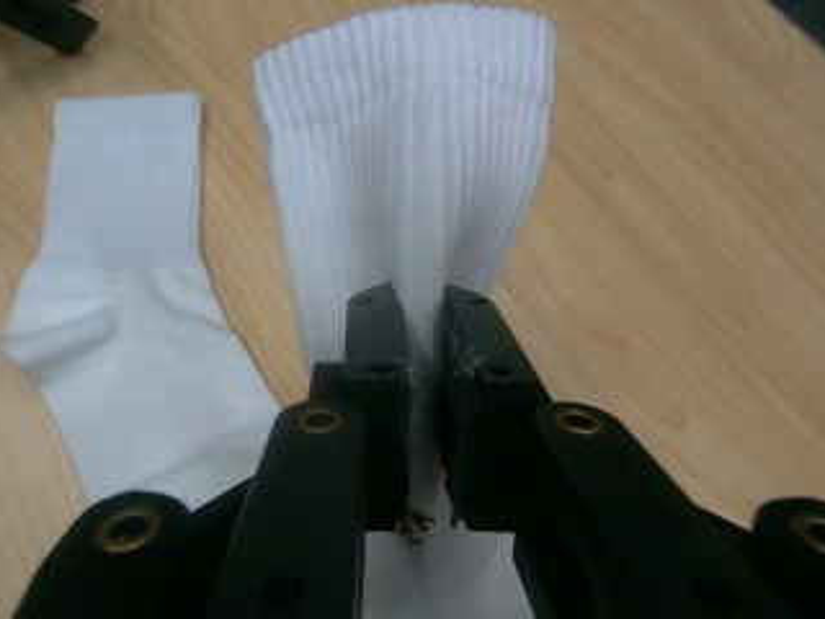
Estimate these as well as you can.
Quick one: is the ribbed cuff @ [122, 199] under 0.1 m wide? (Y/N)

Y.

